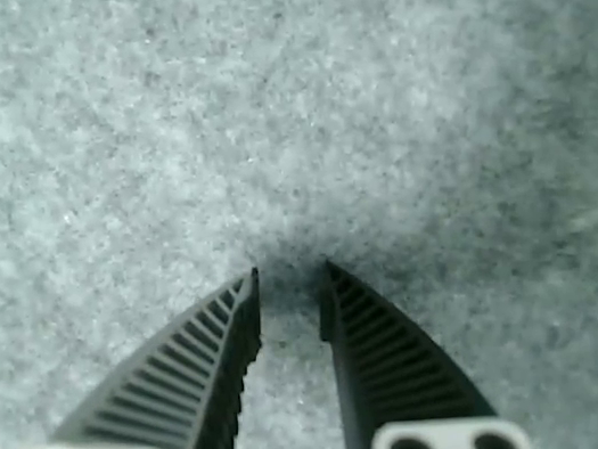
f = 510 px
Which one is more in the foreground, point x=328, y=7 or point x=570, y=435?
Answer:
Going with point x=328, y=7.
Camera-to-point x=447, y=59 range (centimeters)?
Answer:
Around 10.6 cm.
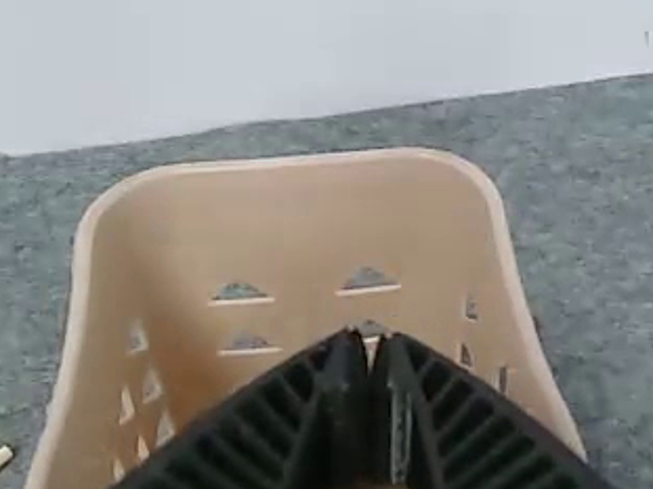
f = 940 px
Which one is more in the foreground, point x=591, y=341 or point x=290, y=418?
Answer:
Going with point x=290, y=418.
Camera-to-point x=448, y=22 range (centimeters)?
Answer:
Around 38.7 cm.
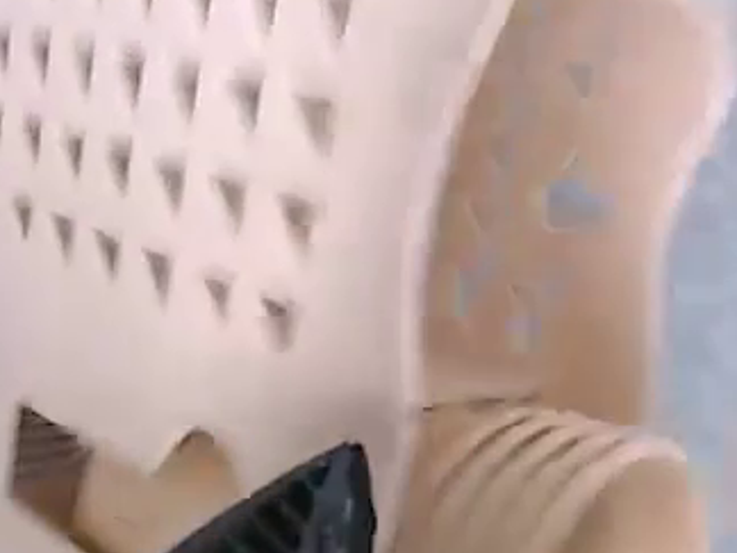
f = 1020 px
Which one is more in the foreground, point x=726, y=517 or point x=276, y=504?
Answer:
Going with point x=276, y=504.
Camera-to-point x=713, y=383 range (centimeters)?
Answer:
Around 40.2 cm.
